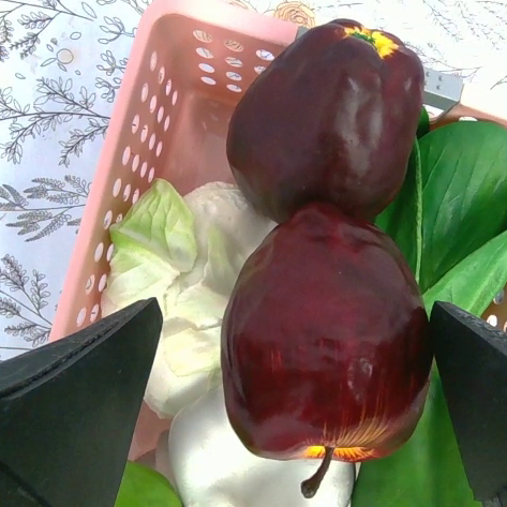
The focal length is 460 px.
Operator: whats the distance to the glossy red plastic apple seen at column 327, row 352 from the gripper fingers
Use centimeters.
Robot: 3.3
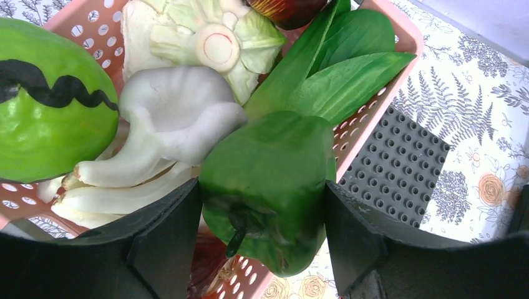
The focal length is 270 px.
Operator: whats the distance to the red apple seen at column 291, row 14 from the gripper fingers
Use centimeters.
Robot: 12.7
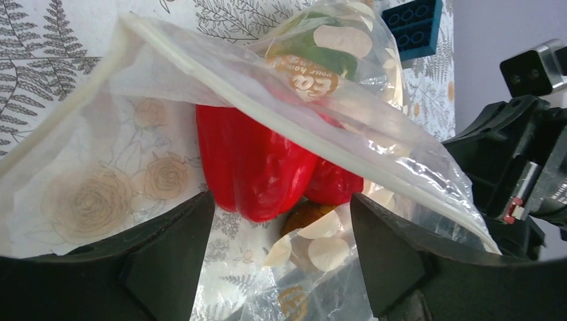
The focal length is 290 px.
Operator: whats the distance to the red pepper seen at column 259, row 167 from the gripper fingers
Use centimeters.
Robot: 2.5
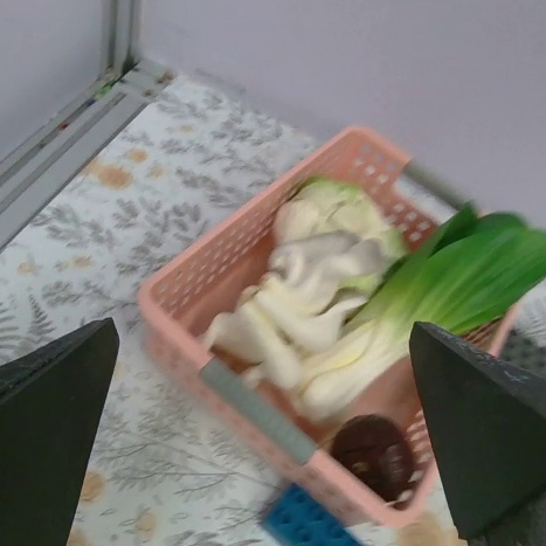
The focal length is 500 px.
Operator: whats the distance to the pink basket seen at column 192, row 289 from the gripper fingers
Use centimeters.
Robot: 23.8
